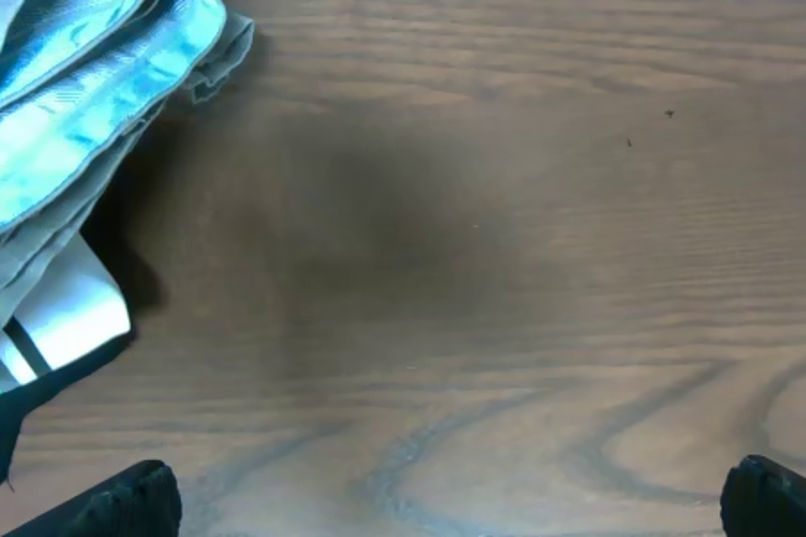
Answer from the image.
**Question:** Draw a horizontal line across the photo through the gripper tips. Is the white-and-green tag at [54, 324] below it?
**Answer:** No

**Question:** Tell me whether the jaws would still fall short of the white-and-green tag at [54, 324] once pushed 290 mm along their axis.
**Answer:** No

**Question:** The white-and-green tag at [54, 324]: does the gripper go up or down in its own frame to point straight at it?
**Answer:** Down

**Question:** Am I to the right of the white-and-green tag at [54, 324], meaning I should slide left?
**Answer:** Yes

